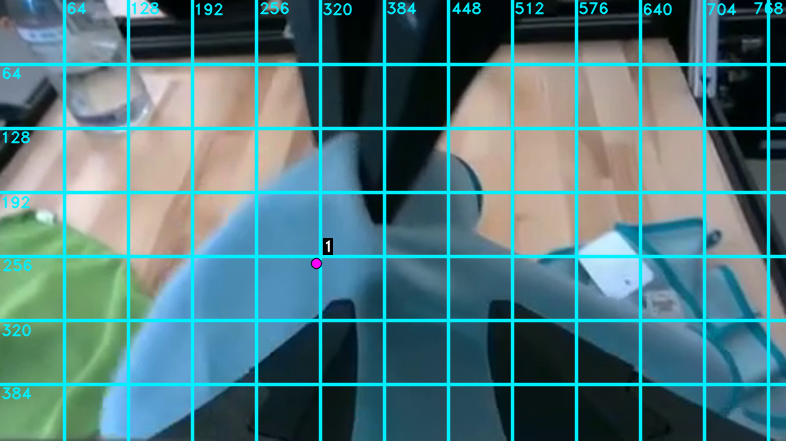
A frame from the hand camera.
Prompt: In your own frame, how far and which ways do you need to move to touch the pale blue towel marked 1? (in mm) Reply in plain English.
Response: It needs 22 mm left, 7 mm up and 13 mm forward.

